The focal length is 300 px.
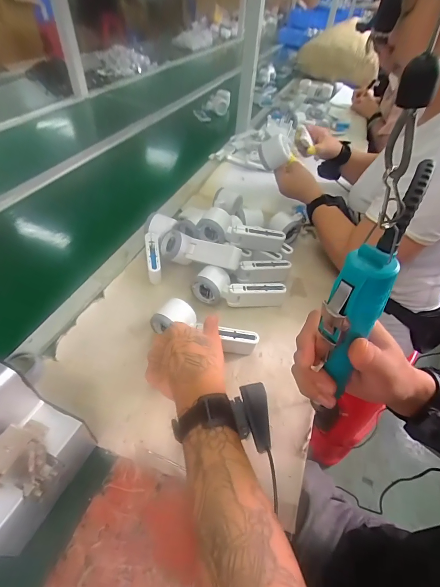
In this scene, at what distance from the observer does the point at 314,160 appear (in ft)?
2.52

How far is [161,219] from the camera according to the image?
619mm

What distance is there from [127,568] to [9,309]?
1.34 metres

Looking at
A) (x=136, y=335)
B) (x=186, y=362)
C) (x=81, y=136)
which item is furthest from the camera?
(x=81, y=136)

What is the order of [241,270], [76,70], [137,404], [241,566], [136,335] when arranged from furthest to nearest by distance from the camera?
[76,70] → [241,270] → [136,335] → [137,404] → [241,566]

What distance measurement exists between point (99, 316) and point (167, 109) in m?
1.11

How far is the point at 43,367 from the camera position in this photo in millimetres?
427

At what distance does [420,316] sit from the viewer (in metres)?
0.62

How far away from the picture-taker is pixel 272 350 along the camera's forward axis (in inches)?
18.91

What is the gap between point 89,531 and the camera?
27.8 centimetres

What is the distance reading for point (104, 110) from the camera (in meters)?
1.33

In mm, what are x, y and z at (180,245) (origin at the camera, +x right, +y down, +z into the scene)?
(-73, -87, 566)

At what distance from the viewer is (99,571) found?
258 millimetres

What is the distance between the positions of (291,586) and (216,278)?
401 mm

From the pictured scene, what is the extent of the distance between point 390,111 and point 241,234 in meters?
1.02

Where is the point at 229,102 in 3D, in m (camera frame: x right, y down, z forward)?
(0.039, -0.760, 1.259)

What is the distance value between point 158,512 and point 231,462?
104 millimetres

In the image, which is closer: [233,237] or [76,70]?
[233,237]

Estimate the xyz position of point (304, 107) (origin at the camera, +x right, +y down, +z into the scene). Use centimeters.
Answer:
(32.3, -70.5, 119.0)

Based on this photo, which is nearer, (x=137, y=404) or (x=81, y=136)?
(x=137, y=404)

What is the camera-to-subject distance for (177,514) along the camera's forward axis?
0.29m

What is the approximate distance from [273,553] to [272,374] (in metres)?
0.25
